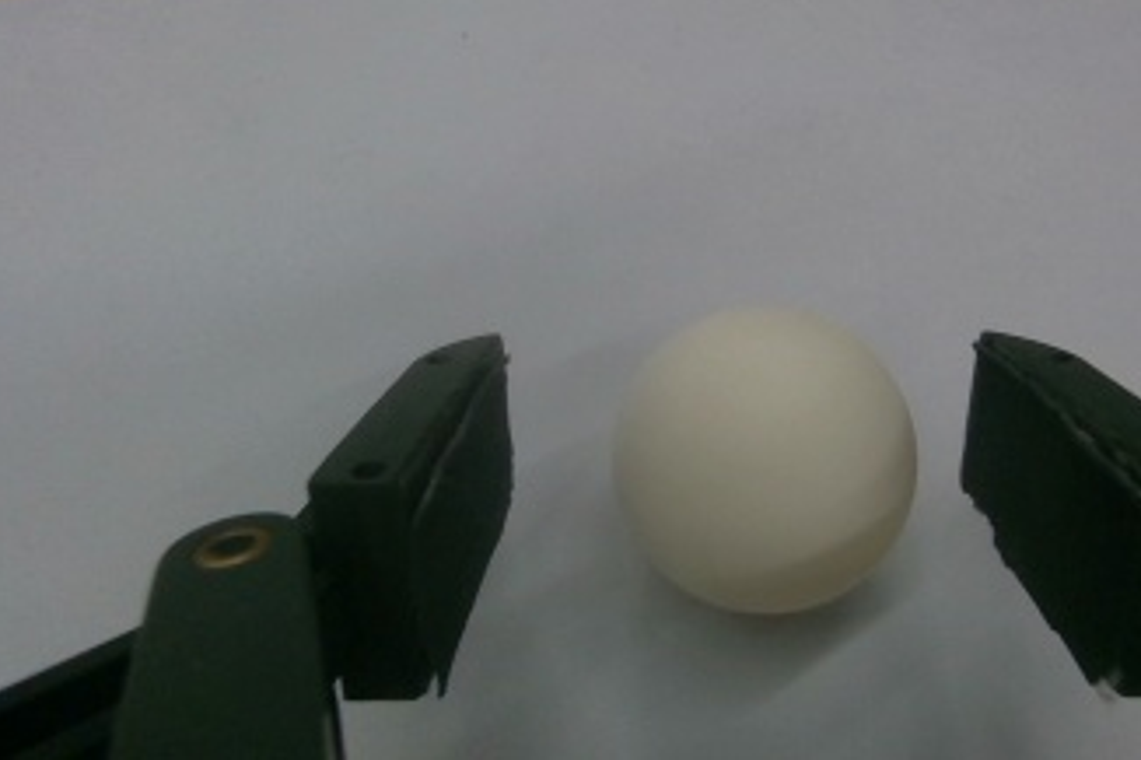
Q1. How much jaw opening does the white ball at pixel (764, 453) require? Report lengths in centimetres. A rough figure will do.
A1. 4 centimeters.

Q2. Tell me: the white table sheet at pixel (799, 131) or the white ball at pixel (764, 453), which is nearer the camera?
A2. The white ball.

Q3. How far are the white table sheet at pixel (799, 131) and the white ball at pixel (764, 453) from each other? Report lengths in centimetres. A rough figure will do.
A3. 11 centimeters.

